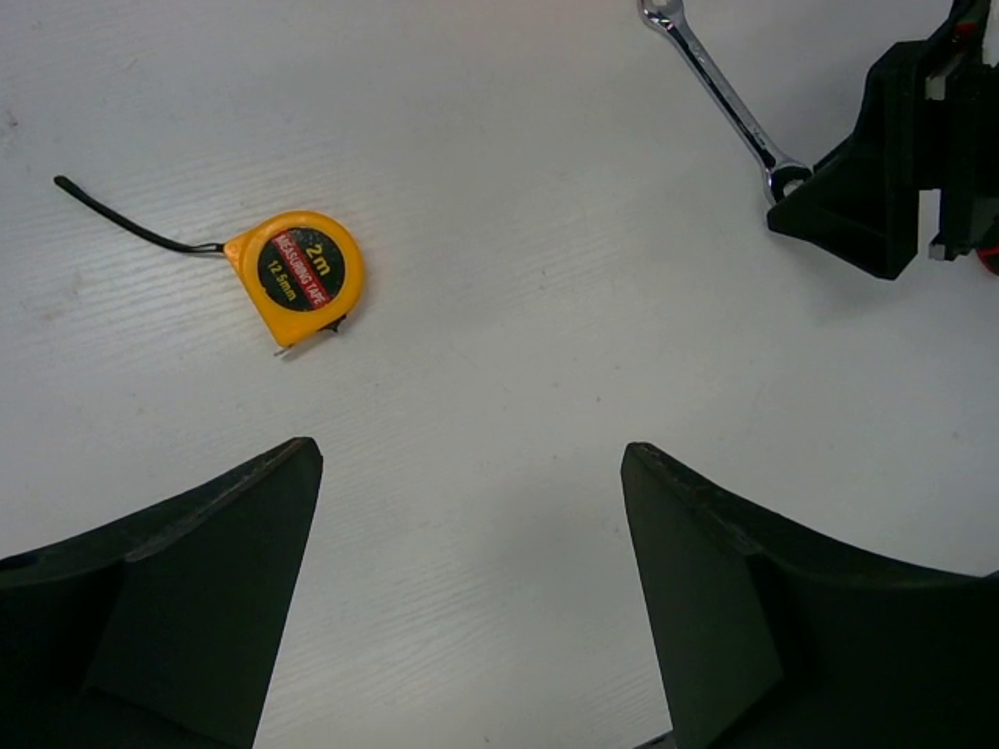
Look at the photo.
In a horizontally flipped, selfie-style version of this photo, is the black strap near [135, 227] on the left or right? Answer: right
If the black strap near [135, 227] is pushed straight away from the yellow-black tape measure near [300, 276], which way does the black strap near [135, 227] slide in the image, right or left? Answer: left
